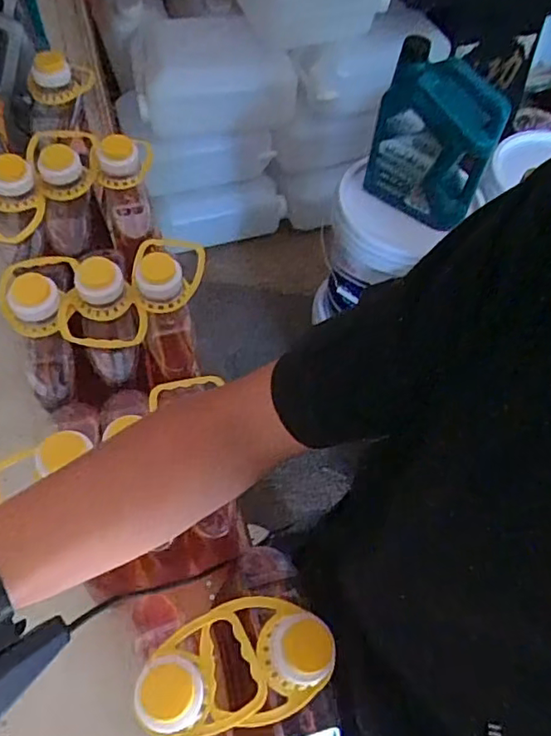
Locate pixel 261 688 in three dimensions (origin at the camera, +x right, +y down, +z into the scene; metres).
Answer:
(-0.010, 0.237, 0.431)

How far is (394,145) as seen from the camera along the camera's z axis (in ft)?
3.775

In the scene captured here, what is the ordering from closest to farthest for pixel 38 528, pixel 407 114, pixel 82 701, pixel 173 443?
pixel 38 528, pixel 173 443, pixel 82 701, pixel 407 114

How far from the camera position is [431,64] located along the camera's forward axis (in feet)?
3.410

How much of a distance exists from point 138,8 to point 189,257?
801mm

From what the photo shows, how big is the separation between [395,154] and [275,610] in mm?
963

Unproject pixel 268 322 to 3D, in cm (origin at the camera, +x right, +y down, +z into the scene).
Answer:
(-2.5, -16.1, 207.8)

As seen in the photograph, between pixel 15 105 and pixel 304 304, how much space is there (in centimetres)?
128.7

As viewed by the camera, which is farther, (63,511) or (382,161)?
(382,161)

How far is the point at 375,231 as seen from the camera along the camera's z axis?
125.4cm

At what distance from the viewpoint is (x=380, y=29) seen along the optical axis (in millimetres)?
1840

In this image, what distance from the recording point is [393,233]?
1.243m

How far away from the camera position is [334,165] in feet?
7.089

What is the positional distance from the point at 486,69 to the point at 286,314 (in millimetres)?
1182

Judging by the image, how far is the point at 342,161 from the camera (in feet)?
7.092

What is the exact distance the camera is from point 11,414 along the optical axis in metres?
0.812

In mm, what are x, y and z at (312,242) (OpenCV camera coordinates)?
(147, -502, 2326)

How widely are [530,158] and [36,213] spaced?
120.7 centimetres

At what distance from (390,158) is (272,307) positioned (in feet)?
3.266

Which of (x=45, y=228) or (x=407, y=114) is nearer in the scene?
(x=45, y=228)

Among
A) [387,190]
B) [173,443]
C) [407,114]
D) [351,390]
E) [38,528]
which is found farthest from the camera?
[387,190]

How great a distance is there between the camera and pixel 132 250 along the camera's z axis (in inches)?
27.83

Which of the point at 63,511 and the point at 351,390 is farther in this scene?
the point at 351,390
